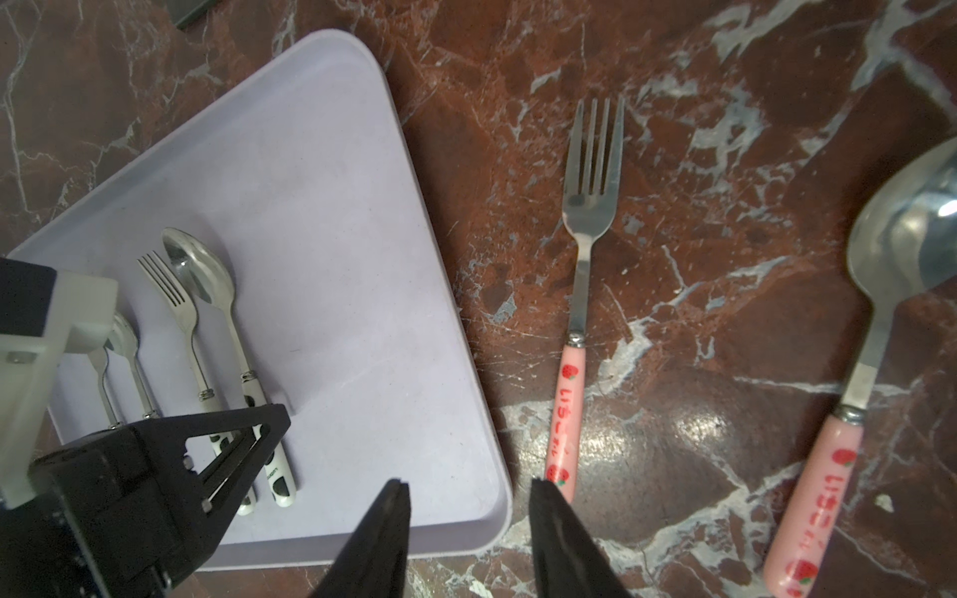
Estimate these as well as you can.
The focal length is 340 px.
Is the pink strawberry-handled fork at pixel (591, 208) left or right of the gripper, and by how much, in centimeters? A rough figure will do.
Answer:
5 centimeters right
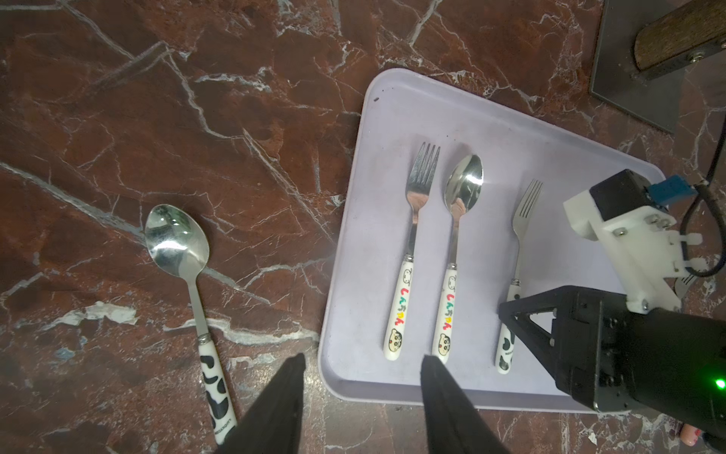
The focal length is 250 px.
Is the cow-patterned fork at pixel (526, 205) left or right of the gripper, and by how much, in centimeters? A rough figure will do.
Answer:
17 centimeters right
